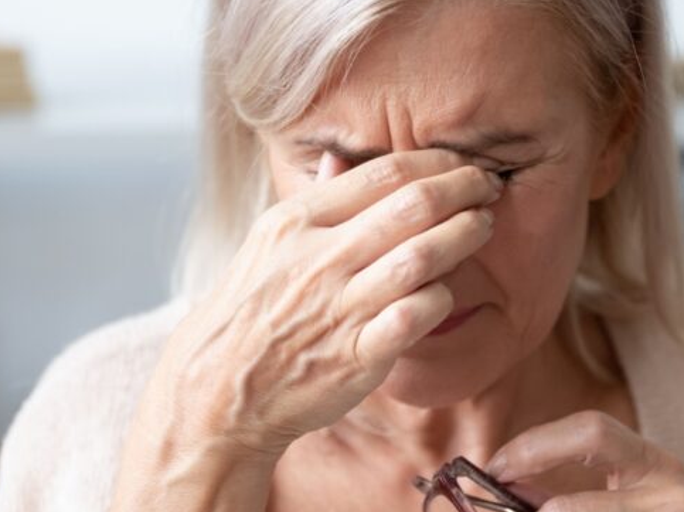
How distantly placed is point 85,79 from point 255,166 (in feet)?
4.49

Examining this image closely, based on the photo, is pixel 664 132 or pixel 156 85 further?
pixel 156 85

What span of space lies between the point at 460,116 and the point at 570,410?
1.28 feet

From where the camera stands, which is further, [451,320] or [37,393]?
[37,393]

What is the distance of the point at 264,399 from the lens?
3.45ft

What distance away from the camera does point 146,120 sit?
2.39 metres

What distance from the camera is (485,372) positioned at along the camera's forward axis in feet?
3.87

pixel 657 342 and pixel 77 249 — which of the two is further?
pixel 77 249

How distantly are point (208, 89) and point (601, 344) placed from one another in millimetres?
397

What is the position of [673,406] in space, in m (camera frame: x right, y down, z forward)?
(0.27, 0.12, 1.38)

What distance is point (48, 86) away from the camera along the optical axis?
2.64 meters

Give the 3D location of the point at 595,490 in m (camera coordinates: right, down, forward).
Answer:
(0.18, 0.17, 1.22)

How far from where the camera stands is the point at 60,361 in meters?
1.39

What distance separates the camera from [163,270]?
8.86ft

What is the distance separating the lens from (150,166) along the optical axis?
103 inches

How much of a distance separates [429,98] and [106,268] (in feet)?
5.53

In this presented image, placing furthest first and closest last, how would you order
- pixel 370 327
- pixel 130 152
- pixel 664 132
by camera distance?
1. pixel 130 152
2. pixel 664 132
3. pixel 370 327

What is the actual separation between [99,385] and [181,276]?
0.13 metres

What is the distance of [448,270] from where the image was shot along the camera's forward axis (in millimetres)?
1037

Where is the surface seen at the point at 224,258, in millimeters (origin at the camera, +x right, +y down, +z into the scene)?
(-92, 2, 1357)

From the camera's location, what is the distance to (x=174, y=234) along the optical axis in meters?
2.74

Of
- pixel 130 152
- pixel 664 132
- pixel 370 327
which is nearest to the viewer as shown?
pixel 370 327

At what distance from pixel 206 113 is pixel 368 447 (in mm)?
286
